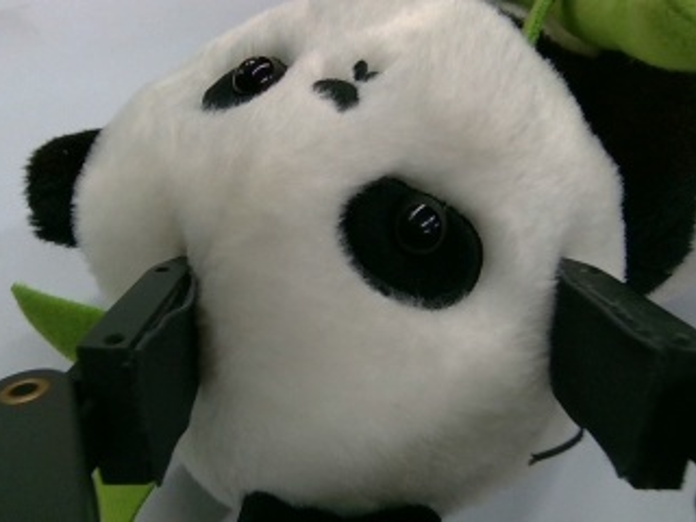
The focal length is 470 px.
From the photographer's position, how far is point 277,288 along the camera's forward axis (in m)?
0.08

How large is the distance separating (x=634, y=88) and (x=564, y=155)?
0.05 metres

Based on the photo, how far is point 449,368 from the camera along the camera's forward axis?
0.08 m

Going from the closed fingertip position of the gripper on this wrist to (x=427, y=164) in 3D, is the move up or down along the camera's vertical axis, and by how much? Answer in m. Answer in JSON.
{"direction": "up", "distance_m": 0.023}

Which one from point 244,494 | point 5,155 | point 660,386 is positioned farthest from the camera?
point 5,155

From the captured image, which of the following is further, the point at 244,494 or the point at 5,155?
the point at 5,155

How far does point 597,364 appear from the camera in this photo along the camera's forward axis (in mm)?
72

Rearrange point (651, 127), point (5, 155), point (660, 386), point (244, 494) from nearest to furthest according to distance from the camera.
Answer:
point (660, 386) < point (244, 494) < point (651, 127) < point (5, 155)

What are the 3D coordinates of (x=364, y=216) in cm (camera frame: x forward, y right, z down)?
(8.2, 0.3, -0.8)

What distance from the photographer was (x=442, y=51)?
0.285 ft

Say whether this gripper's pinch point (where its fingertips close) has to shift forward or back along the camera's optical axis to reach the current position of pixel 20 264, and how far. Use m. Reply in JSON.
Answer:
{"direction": "forward", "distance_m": 0.050}

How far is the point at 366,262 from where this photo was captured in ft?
0.26

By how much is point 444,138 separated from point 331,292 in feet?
0.11

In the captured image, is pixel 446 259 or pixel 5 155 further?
pixel 5 155

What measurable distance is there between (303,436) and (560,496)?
0.11m

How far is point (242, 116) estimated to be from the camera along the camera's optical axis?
0.09 meters

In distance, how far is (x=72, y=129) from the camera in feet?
0.70

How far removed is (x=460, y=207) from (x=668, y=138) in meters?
0.07

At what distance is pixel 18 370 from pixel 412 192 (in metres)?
0.14

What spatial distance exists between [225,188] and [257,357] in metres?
0.03

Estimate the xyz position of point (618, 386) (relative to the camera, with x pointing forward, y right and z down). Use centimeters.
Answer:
(6.8, 3.8, 1.8)

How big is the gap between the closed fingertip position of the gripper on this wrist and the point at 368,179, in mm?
37

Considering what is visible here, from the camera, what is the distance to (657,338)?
0.207ft

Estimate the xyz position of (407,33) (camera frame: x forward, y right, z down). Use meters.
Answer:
(0.090, 0.011, -0.043)

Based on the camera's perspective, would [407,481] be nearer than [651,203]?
Yes

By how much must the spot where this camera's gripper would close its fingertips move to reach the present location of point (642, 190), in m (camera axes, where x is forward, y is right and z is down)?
(0.004, 0.067, -0.025)

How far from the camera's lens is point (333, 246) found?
0.09 meters
